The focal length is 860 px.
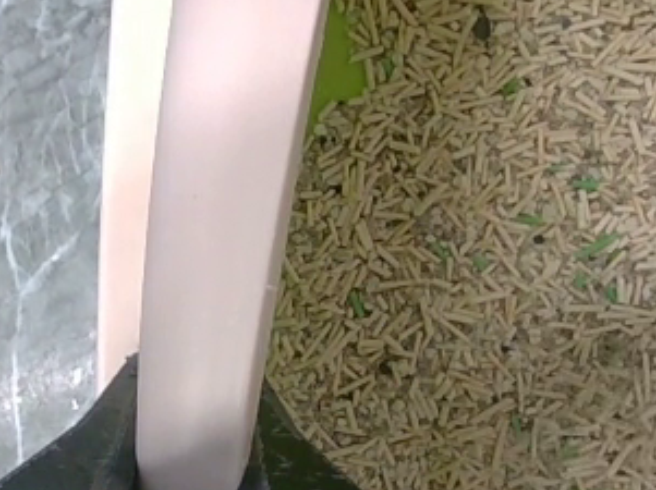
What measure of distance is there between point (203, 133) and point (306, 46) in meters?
0.014

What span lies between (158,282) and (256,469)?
0.024 m

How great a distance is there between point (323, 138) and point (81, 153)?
0.116 m

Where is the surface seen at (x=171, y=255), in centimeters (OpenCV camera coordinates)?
(-1.8, 0.1, 9.5)

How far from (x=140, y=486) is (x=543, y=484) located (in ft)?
0.550

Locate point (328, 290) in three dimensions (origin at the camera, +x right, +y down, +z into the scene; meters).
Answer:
(0.000, 0.012, 0.228)

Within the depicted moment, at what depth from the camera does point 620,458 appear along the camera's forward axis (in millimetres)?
231

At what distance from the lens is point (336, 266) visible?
227mm

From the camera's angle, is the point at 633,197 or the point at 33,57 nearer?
the point at 633,197

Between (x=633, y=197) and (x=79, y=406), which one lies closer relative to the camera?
(x=633, y=197)

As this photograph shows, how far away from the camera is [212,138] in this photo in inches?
3.53

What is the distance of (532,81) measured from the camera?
8.71 inches

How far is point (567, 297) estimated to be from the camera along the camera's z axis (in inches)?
8.92

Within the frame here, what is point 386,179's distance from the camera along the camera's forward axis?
0.225 m

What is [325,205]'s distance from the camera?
0.226 metres

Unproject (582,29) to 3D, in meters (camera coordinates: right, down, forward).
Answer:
(0.062, -0.053, 0.220)

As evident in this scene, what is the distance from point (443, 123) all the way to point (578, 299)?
57 millimetres

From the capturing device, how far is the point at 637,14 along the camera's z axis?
219 millimetres

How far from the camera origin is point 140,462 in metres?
0.092

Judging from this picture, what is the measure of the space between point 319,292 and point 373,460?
0.159 ft

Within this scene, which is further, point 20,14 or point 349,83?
point 20,14
